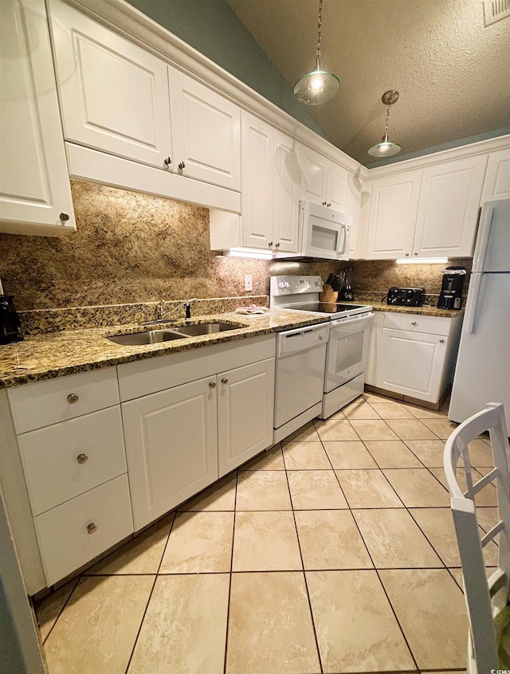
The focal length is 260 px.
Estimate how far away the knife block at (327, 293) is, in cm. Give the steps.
Edges: (326, 283), (326, 303)
Actual size ~ 22.4 cm
Size in the image = 303 - 283 = 20 px
Depth = focal length * actual size / size in the image = 260 * 22.4 / 20 = 291.2 cm
